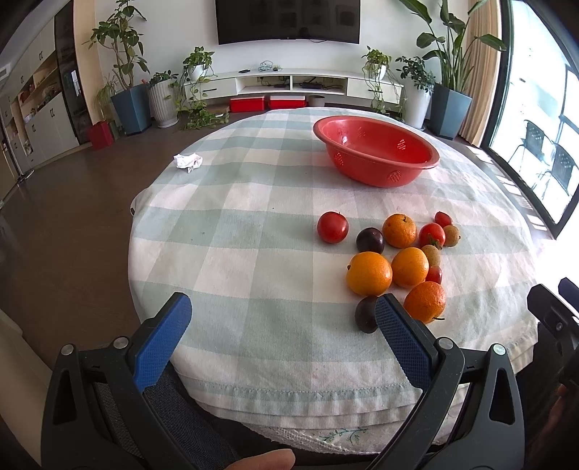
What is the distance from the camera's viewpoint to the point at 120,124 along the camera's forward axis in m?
1.934

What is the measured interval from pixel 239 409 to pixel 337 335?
3.68 inches

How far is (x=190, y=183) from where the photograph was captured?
11.84 inches

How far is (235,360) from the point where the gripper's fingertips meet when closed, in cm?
7.0

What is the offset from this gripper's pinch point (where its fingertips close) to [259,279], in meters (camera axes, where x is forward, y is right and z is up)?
(0.065, -0.021, -0.008)

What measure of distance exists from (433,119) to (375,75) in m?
0.837

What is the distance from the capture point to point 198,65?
1546 mm

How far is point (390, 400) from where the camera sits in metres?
0.112

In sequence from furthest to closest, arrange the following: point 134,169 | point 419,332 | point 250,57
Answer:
1. point 250,57
2. point 134,169
3. point 419,332

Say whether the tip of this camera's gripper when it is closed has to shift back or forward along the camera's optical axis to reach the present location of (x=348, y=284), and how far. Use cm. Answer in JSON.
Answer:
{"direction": "forward", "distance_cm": 4.5}

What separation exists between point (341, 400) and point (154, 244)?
0.769 feet

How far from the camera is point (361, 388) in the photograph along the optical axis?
4.84 inches

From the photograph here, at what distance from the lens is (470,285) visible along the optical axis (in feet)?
0.576

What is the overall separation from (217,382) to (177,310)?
8.0cm

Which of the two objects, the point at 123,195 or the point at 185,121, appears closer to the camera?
the point at 123,195

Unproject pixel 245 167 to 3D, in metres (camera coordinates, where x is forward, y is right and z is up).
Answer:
(0.324, -0.056, 0.097)

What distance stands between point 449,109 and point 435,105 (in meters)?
0.177

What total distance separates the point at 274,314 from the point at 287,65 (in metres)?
2.334

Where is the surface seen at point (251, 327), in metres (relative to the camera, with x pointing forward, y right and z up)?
(0.163, -0.025, -0.075)

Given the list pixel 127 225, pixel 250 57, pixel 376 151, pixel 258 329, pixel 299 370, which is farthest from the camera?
pixel 250 57

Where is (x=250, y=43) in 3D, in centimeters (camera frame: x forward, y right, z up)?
(157.3, -31.2, 182.2)

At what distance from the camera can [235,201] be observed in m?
0.269

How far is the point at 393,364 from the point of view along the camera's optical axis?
13.3 cm

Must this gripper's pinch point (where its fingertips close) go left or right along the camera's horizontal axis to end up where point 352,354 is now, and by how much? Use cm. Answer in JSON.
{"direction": "right", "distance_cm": 5.3}

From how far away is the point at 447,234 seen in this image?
0.206m

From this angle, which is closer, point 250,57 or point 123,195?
point 123,195

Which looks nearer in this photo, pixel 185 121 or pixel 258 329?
pixel 258 329
